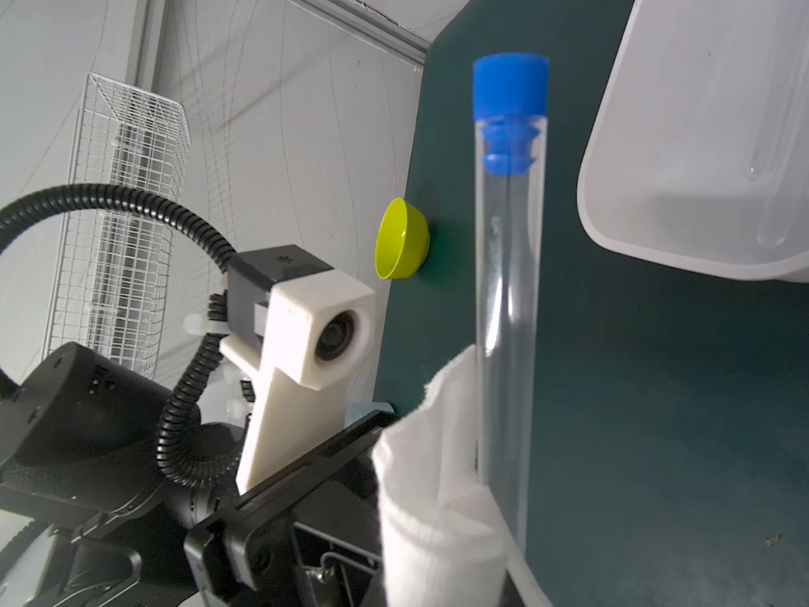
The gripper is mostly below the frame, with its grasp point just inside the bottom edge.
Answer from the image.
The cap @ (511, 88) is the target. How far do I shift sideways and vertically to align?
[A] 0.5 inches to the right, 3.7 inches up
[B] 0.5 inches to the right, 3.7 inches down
A

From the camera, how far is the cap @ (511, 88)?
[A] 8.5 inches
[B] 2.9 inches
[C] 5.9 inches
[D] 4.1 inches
B

